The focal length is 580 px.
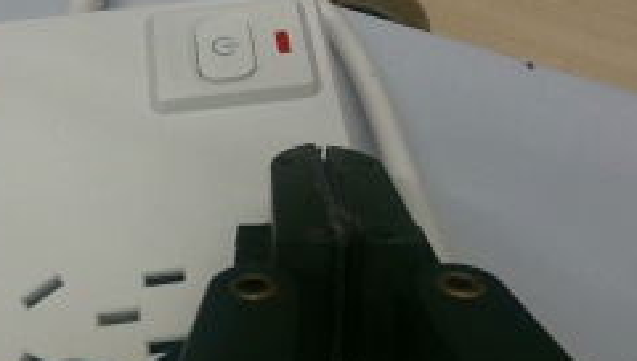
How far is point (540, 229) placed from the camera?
148 mm

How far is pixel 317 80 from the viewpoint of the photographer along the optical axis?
0.432ft

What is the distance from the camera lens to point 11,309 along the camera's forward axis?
0.105 m

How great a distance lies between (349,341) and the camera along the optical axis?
8.0 cm

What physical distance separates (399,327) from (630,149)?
4.48 inches

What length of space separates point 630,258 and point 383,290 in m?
0.098

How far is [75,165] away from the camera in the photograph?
0.390ft

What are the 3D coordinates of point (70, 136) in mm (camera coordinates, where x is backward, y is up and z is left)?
(-122, 10, 54)

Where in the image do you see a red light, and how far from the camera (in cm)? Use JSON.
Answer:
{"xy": [282, 43], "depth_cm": 13.4}

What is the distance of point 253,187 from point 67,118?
0.045 m

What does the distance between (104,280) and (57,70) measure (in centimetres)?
5.3

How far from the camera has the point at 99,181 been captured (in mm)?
118

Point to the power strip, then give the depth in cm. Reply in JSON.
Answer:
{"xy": [107, 229], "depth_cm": 11.3}

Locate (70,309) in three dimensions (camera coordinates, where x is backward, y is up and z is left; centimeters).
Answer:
(-10.6, -2.4, 4.7)

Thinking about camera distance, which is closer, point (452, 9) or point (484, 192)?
point (484, 192)

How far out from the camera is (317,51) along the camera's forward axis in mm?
136

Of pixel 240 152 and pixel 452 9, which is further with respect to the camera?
pixel 452 9

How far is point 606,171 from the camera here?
15.7cm

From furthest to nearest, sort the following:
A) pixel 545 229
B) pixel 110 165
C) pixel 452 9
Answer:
pixel 452 9, pixel 545 229, pixel 110 165
